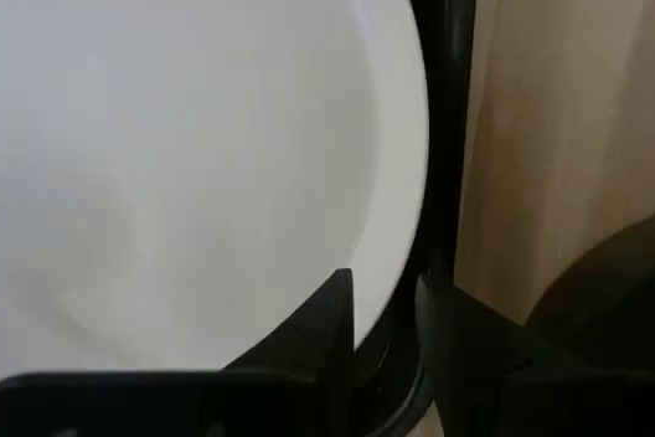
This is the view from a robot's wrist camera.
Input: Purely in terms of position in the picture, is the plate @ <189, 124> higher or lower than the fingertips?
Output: higher
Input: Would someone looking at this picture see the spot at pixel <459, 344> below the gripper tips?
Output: yes
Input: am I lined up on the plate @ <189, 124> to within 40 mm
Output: no
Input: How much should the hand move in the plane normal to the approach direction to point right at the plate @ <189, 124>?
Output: 87 mm to the left / 31 mm up
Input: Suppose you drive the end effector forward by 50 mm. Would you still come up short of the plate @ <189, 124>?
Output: yes
